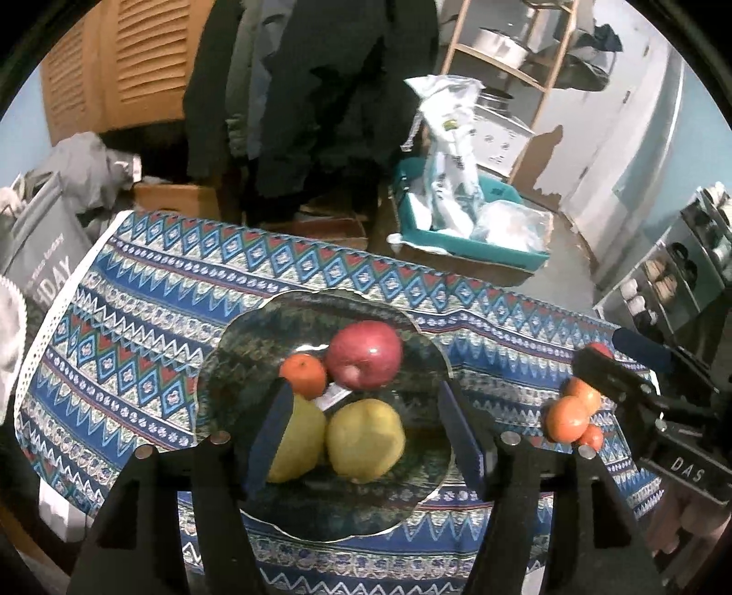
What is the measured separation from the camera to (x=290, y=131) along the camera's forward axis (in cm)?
39.4

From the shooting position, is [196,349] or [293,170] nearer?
[196,349]

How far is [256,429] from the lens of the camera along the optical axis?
7.9 cm

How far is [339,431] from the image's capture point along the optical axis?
0.21 meters

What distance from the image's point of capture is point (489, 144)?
59.4 cm

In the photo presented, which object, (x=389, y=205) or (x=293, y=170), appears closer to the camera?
(x=293, y=170)

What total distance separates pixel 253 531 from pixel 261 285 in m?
0.27

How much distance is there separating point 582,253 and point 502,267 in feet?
4.50

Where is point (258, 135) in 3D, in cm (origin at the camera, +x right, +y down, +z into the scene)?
(-18.9, -31.1, 40.9)

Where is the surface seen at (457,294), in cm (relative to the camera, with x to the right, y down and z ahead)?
(12.0, -1.9, 34.8)

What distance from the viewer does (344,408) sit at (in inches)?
9.07

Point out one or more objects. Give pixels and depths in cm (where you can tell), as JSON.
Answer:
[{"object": "tablecloth", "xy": [137, 311], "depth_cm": 26.9}, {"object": "shoe rack", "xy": [677, 275]}, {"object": "grey bag", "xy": [41, 256]}, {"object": "red apple", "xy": [365, 355], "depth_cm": 24.7}, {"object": "dark glass plate", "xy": [256, 339]}, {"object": "teal box", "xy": [471, 238]}]

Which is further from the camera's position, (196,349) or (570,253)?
(570,253)

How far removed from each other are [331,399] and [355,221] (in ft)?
1.85

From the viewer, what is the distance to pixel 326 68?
0.31 meters

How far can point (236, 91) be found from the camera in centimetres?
34.7

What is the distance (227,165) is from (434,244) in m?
0.45

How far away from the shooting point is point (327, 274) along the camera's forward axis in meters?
0.35
